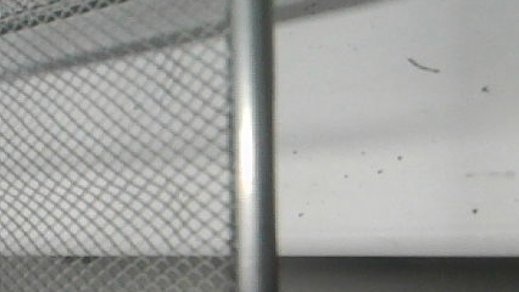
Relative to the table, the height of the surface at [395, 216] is 0.0 centimetres.
